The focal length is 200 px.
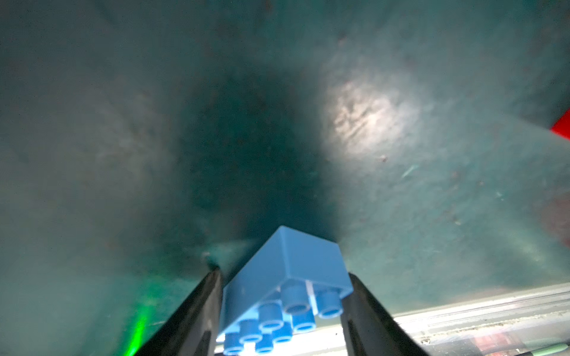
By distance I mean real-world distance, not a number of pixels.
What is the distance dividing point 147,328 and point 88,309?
0.038 m

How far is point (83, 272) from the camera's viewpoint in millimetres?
80

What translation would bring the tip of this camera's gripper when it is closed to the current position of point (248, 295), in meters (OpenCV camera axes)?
(-0.014, -0.005, -0.016)

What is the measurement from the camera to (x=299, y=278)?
0.223ft

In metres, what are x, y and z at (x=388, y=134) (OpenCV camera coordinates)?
(0.031, -0.011, 0.058)

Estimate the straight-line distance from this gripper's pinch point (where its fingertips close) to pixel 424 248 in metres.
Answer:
0.076

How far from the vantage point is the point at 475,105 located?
0.182 ft

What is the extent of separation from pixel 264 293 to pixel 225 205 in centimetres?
3.4

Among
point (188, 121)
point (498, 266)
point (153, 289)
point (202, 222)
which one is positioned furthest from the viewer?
point (498, 266)

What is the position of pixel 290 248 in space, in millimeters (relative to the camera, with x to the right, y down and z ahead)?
(3, 26, 74)

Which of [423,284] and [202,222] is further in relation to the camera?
[423,284]

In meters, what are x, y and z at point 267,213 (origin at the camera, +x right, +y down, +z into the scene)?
(-0.005, 0.014, 0.072)

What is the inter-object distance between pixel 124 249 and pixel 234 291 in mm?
46

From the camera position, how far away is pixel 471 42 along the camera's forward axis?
4.5 centimetres

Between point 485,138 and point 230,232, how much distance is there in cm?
9.1

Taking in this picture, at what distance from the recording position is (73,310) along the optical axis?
9.8 centimetres

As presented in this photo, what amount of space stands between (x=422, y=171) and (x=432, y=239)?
5.1 cm

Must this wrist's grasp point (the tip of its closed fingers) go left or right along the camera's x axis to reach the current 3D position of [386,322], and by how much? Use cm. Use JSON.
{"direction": "right", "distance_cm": 3.3}

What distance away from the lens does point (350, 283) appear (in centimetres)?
7.8

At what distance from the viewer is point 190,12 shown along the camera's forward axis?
0.118ft

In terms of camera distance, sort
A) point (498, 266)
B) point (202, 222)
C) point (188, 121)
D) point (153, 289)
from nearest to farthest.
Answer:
point (188, 121) < point (202, 222) < point (153, 289) < point (498, 266)

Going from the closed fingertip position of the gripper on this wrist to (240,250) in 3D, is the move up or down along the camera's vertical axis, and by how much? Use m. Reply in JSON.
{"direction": "up", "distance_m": 0.020}

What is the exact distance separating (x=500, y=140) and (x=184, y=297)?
0.146 m

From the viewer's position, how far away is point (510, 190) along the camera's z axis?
0.270 feet

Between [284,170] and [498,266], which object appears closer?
[284,170]

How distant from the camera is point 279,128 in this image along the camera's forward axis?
5.2 cm
